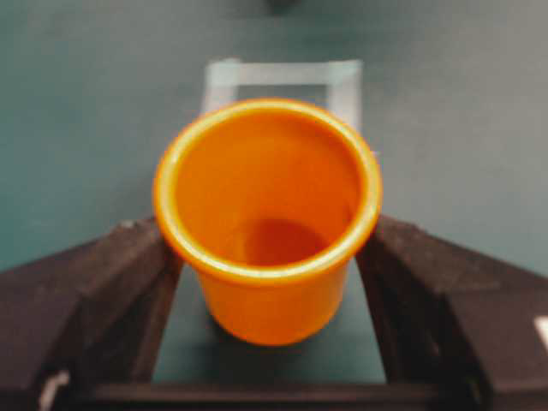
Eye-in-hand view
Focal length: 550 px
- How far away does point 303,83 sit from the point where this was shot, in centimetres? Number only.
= 22.5
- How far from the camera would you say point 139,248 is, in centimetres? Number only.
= 12.6
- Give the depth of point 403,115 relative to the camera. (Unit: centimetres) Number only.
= 21.3
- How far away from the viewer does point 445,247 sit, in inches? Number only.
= 4.7
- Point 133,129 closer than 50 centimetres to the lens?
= Yes
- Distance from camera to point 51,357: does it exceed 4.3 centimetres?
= Yes
